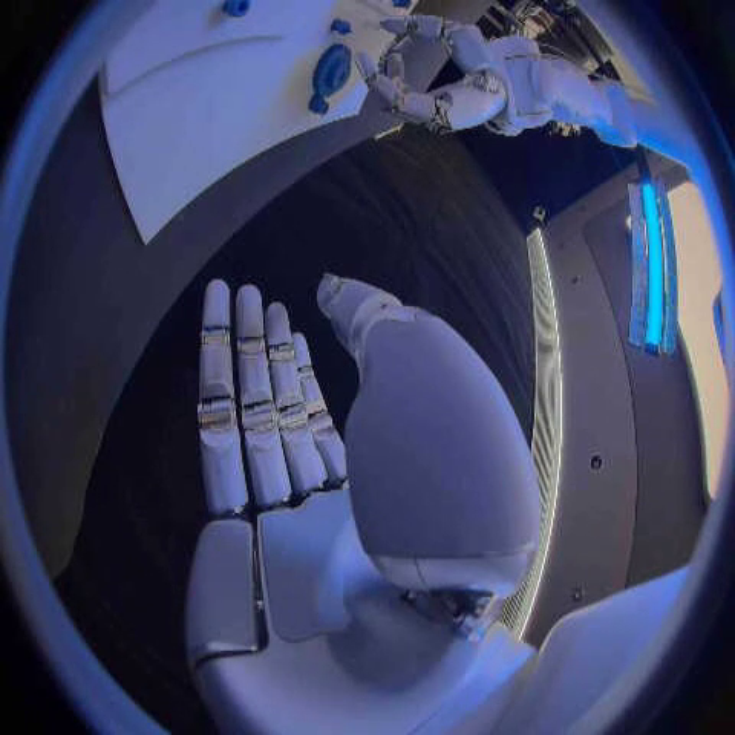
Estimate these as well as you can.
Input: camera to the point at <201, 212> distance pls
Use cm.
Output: 15.1 cm.
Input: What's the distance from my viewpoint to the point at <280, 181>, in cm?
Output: 25.4 cm.
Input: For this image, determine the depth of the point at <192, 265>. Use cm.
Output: 18.6 cm.
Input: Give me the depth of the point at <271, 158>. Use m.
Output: 0.198 m.
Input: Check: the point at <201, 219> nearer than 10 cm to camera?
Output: No.
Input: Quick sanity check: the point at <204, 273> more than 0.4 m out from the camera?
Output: No.
